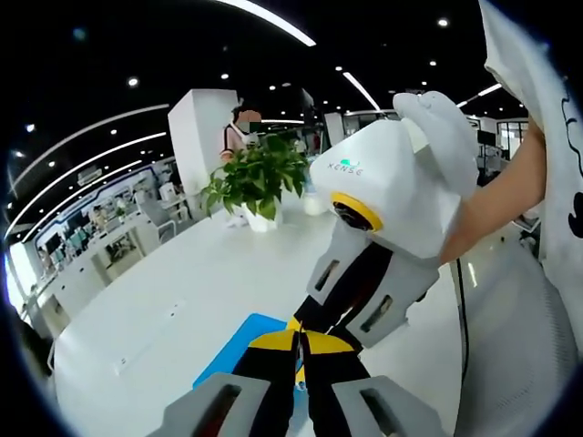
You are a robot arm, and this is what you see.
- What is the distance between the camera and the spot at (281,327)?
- 27.9 cm
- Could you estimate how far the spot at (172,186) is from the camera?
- 273.8 cm
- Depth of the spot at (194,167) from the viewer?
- 256.4 cm
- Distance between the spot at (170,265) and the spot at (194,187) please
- 266.1 cm
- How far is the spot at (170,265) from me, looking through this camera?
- 61.0 cm
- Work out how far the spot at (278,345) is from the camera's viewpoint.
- 8.5 cm
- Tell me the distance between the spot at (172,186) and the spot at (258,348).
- 359.5 cm
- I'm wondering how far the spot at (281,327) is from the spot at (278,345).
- 21.5 cm
